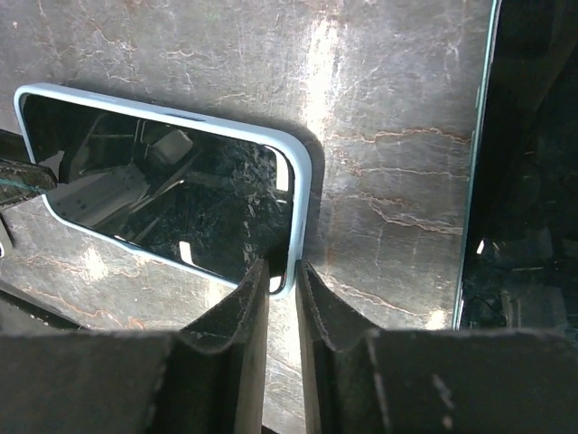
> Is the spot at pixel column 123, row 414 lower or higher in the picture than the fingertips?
lower
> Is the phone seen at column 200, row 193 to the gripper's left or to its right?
left
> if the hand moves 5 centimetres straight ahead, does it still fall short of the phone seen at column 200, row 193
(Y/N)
N
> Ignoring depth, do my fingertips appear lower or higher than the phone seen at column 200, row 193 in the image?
lower
